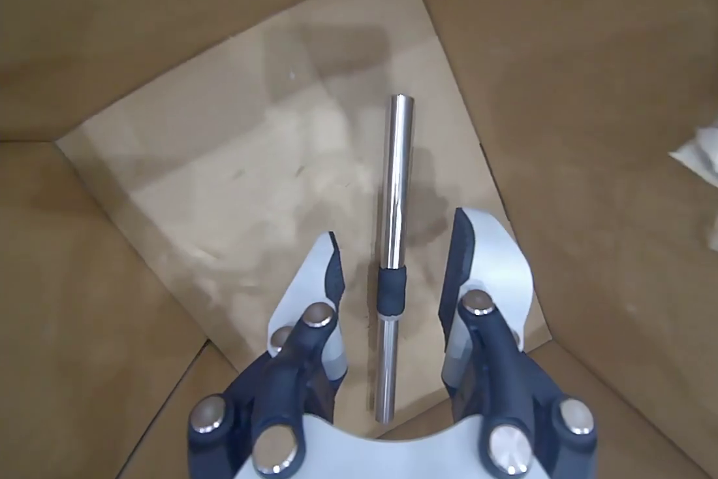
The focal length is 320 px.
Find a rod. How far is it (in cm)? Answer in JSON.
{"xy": [400, 112], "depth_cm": 17.3}
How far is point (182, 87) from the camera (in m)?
0.160
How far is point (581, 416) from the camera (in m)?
0.064
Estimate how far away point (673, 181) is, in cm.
8.7
